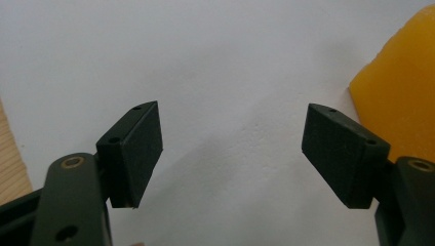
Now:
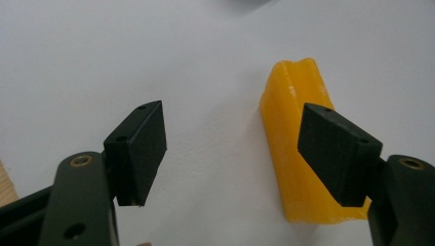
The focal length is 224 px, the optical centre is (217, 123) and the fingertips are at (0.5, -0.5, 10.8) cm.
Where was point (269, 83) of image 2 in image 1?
[392, 45]
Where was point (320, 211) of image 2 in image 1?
out of view
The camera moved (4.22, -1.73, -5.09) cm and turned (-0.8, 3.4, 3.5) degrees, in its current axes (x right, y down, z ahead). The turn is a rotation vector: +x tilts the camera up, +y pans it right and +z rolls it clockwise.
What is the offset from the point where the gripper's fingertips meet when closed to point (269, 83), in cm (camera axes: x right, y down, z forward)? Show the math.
Same point in image 1: (392, 45)
Lens distortion: small
With the camera's turn undone = (392, 45) rotated by (0.8, -3.4, -3.5) degrees = (367, 35)
Disparity in x = 367 − 269 = 98 px
Pixels from centre = 367 − 217 = 150 px
Depth = (focal length × move right − pixels from centre × move ahead) / disparity = (224 × 4.22 − 150 × (-5.09)) / 98 = (945.28 − (-763.5)) / 98 = 1708.78 / 98 = 17.4 cm
Right of the camera = (x − centre x) × depth / focal length = (269 − 217) × 17.4 / 224 = 4.0 cm
Down from the camera = (y − centre y) × depth / focal length = (83 − 123) × 17.4 / 224 = -3.1 cm
From the fingertips = (right, down, depth) − fingertips = (4.0, -3.1, 17.4) − (0.5, -0.5, 10.8) = (3.5, -2.6, 6.6) cm
Would the fingertips close on that exact spot? no
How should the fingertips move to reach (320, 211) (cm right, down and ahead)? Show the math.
Same point in image 1: out of view, so can't triangulate
Depth ≈ 12.4 cm
Right of the camera ≈ 5.8 cm
Down from the camera ≈ 5.0 cm
From the fingertips = (right, down, depth) − fingertips = (5.8, 5.0, 12.4) − (0.5, -0.5, 10.8) = (5.3, 5.5, 1.6) cm
Would the fingertips close on that exact spot? no
